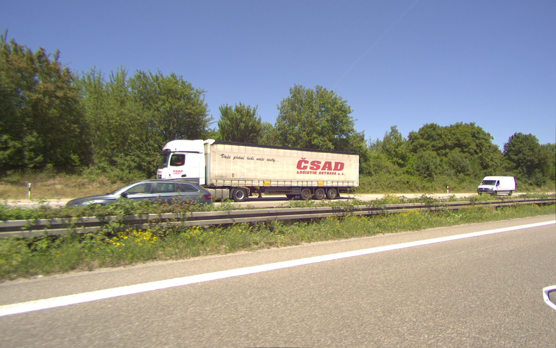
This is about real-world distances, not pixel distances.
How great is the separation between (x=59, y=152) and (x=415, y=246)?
2805cm

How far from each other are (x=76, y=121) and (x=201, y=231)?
85.9ft

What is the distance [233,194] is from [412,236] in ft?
22.2

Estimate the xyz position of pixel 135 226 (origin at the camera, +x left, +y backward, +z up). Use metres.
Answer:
(3.03, -5.98, -1.01)

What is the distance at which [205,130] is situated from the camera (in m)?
33.2

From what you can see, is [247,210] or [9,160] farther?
[9,160]

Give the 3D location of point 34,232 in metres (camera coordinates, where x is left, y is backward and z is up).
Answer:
(4.35, -5.05, -0.96)

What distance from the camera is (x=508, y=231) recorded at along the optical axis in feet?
28.4

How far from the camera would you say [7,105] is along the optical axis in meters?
22.2

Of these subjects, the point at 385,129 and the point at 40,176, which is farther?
the point at 385,129

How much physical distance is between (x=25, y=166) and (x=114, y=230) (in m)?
24.3

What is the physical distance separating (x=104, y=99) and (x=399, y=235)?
28466 millimetres

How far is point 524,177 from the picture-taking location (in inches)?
2739

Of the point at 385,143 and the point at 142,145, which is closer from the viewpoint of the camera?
the point at 142,145

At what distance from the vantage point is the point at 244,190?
11.8m

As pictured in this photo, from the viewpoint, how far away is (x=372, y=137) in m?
48.9

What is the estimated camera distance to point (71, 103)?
26.4 metres

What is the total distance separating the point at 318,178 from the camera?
76.4ft

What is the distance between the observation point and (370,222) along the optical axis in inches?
344

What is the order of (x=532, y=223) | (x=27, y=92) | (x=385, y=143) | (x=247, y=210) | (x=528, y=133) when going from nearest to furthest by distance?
(x=247, y=210) → (x=532, y=223) → (x=27, y=92) → (x=385, y=143) → (x=528, y=133)

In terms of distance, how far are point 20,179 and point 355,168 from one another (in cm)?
2694

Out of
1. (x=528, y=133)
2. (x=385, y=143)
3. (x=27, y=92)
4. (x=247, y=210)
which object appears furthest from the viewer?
(x=528, y=133)

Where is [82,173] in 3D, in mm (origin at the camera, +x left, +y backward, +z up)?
(17023, -24618, 243)
